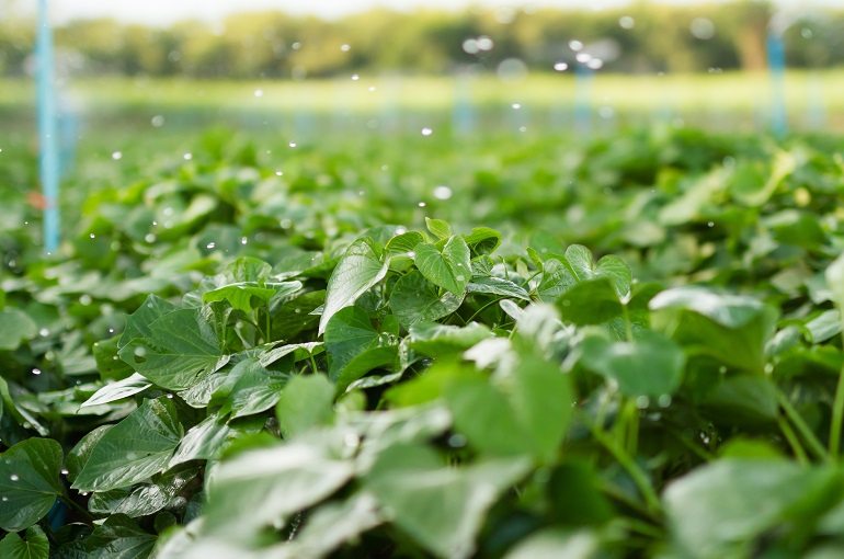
the heart-shaped leaf at pixel (353, 277) distance to camera - 41.8 in
the green leaf at pixel (275, 482) distance to camera - 29.7 in
the point at (354, 330) distance to camera - 41.6 in
the leaf stem at pixel (628, 467) distance to camera - 31.0 in
the point at (540, 420) distance to camera - 29.4 in
the point at (523, 412) distance to camera - 29.6 in
the point at (753, 344) range from camera - 33.7 in
est. distance the leaf stem at pixel (628, 467) to the heart-shaped leaf at pixel (353, 277) - 13.9 in
